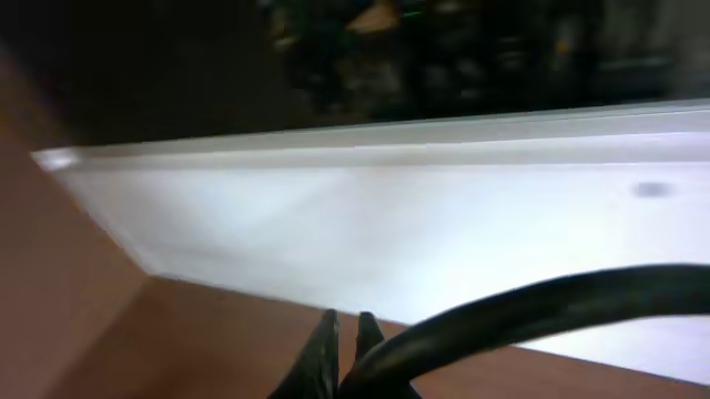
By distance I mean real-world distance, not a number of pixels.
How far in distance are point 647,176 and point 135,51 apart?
38.35 inches

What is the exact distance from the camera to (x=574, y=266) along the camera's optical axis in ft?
1.453

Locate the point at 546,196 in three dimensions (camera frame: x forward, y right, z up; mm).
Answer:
(394, 214, 2)

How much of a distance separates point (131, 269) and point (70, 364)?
23.2 cm

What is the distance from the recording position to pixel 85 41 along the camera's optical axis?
765mm

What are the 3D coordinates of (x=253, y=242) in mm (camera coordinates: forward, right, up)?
(720, -196, -88)

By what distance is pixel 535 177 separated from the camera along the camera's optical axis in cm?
38.4

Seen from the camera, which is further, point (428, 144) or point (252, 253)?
point (252, 253)

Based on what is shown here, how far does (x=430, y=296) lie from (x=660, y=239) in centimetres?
32.4

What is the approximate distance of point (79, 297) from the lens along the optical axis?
816mm

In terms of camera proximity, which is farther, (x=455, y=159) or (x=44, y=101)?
(x=44, y=101)

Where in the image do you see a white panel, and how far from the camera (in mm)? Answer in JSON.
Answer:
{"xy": [387, 222], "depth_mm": 526}

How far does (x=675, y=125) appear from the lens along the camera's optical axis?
0.307m

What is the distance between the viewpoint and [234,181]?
1.993ft

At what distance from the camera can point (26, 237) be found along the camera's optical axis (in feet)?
2.384

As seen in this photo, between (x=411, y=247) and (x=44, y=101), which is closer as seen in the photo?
(x=411, y=247)

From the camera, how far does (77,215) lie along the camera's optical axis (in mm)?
802

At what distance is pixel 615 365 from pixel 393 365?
63.7cm
